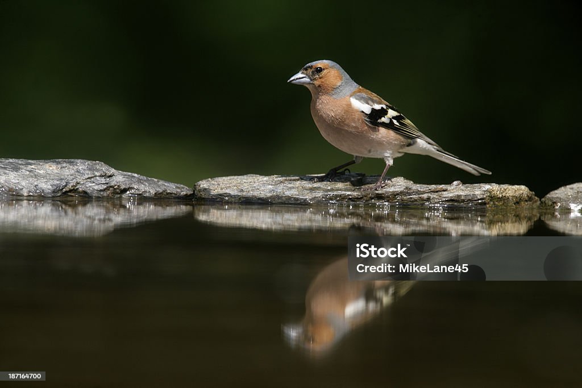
the chaffinch width (real): 0.06 m
approx. length of the rock seen at (354, 192): 0.22 m
physical length of the chaffinch: 0.15 m
the chaffinch depth (from camera): 0.59 m
